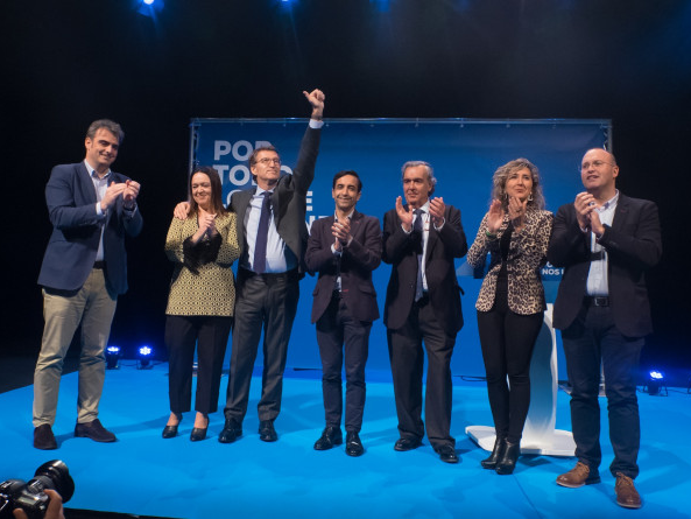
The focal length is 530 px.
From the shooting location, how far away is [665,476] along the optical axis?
285 cm

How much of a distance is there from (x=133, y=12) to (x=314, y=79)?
79.3 inches

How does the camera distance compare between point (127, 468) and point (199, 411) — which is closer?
point (127, 468)

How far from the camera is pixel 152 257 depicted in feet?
20.4

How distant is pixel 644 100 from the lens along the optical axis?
5.35 meters

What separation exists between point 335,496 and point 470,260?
147 centimetres

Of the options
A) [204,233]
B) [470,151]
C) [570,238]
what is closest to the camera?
[570,238]

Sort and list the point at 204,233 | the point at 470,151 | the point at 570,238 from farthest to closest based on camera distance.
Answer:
the point at 470,151 > the point at 204,233 > the point at 570,238

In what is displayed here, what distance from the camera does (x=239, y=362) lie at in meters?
3.31

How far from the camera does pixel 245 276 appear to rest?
3364mm

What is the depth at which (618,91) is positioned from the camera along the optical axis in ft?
17.7

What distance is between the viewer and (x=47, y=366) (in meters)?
3.11

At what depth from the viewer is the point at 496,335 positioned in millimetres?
2867

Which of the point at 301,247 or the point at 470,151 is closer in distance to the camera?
the point at 301,247

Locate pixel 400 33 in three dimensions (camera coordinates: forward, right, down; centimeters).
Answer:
(550, 57, -235)

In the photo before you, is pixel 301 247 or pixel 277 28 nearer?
pixel 301 247

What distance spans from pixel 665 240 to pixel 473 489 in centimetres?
395

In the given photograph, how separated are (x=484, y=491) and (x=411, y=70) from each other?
14.4 ft

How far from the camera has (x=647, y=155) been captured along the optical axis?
5.32 meters

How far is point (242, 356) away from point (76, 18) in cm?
445

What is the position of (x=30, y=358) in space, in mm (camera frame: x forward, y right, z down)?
(5794, -3461, 1089)

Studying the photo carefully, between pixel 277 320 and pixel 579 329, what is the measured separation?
1723 mm

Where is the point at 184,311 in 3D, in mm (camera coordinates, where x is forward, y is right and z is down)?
(3237, -986, 321)
